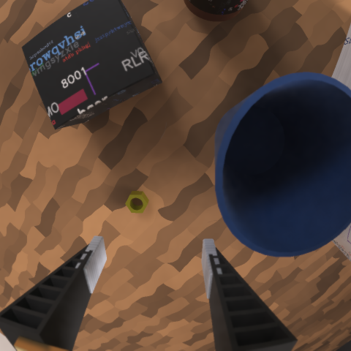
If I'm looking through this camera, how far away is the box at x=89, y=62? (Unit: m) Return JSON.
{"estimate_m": 0.108}

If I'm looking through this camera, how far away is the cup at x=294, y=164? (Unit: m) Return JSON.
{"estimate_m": 0.150}

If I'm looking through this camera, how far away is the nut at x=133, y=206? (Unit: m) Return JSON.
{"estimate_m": 0.185}

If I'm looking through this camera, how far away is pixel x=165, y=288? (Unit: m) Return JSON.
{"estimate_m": 0.218}

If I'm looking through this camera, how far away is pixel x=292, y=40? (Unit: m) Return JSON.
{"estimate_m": 0.143}

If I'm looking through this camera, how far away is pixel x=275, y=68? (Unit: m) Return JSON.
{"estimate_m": 0.151}

